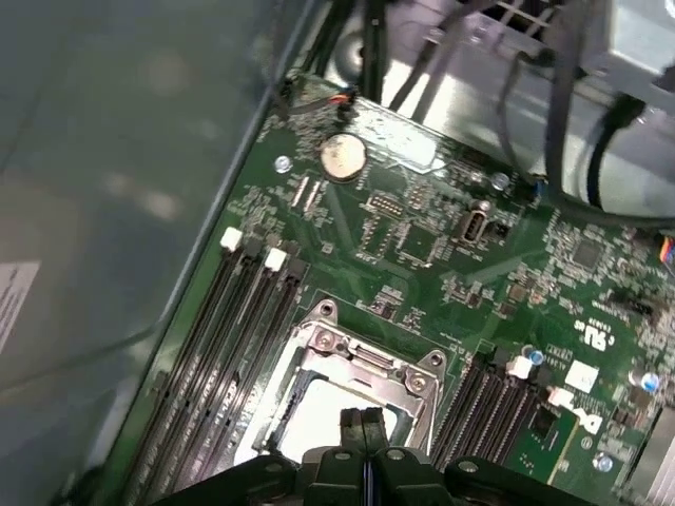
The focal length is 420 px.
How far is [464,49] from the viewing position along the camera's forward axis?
0.208 metres

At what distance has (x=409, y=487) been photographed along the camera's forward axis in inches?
3.74

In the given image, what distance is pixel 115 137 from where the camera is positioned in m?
0.097

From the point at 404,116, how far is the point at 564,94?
7.7 centimetres

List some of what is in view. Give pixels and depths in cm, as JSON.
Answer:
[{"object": "green motherboard", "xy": [422, 246], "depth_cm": 19.5}]

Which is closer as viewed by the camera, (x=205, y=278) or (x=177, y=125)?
(x=177, y=125)

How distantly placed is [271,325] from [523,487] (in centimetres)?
12.1

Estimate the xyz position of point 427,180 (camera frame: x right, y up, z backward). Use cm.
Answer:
(4.3, 3.6, -19.5)

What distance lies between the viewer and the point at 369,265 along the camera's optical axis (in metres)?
0.195

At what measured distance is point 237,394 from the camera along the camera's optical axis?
7.53 inches

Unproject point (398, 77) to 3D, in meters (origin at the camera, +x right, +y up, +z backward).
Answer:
(0.031, 0.092, -0.210)

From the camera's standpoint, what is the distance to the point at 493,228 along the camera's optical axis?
19.3 cm

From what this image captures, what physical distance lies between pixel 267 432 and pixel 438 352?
0.287 ft

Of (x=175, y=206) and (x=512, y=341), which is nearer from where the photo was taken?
(x=175, y=206)

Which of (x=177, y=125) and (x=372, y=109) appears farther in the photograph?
(x=372, y=109)

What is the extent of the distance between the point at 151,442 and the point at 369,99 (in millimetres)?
192

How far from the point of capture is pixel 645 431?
7.75 inches

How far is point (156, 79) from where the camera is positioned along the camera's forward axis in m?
0.103
